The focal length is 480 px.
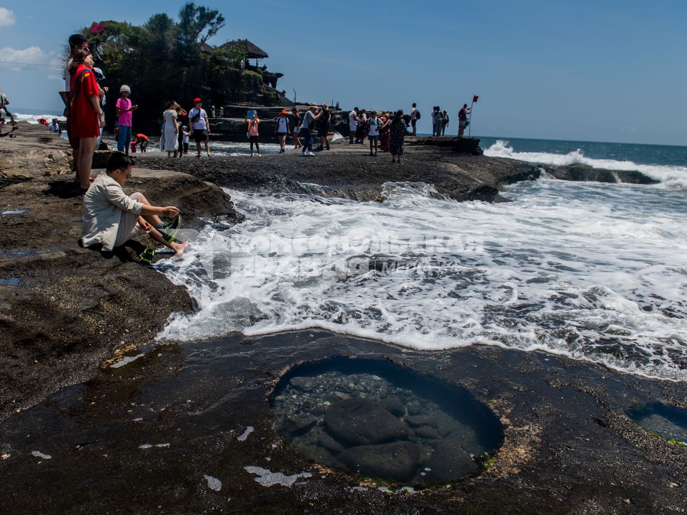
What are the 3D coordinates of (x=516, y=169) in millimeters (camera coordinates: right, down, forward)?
(6507, -3320, 18352)

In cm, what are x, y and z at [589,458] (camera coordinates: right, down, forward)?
(130, 106, 261)

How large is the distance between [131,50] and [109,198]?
40404 millimetres

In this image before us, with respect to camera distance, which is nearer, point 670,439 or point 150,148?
point 670,439

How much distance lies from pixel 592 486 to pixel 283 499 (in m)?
1.50

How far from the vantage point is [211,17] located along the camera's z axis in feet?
132

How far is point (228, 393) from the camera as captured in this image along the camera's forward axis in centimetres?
300

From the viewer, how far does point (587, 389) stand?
3.32 metres

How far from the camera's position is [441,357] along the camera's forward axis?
368 cm

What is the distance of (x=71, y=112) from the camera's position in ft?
17.1

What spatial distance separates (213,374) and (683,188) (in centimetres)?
2294

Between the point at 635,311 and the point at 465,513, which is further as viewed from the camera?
the point at 635,311

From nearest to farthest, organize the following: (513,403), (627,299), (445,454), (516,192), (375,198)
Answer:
(445,454)
(513,403)
(627,299)
(375,198)
(516,192)

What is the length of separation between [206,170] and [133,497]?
7757 mm

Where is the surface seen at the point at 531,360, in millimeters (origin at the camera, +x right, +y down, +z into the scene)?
(1417, 778, 3695)

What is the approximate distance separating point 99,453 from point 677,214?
14209 millimetres

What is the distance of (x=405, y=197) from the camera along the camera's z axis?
1056 centimetres

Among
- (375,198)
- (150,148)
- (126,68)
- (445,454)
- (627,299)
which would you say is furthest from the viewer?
(126,68)

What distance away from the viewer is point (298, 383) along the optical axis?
320 centimetres

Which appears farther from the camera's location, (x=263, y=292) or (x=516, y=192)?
(x=516, y=192)

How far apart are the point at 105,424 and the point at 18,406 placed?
0.57m

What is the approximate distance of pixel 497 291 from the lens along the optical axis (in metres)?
5.14

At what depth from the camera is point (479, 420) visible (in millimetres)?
2903
